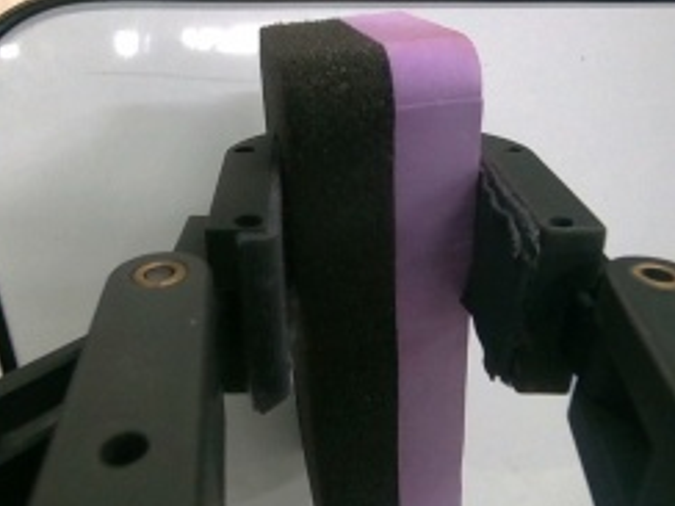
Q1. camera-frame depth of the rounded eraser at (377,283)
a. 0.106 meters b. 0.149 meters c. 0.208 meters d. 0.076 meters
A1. a

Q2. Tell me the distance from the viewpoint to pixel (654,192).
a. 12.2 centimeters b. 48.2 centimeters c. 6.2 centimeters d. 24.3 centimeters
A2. d

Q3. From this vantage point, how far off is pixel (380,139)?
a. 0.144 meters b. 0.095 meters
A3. b

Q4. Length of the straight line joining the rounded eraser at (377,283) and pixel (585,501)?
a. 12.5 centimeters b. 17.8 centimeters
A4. b

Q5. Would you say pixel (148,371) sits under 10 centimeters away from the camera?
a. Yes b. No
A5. a

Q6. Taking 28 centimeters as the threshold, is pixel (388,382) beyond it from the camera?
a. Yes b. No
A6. b

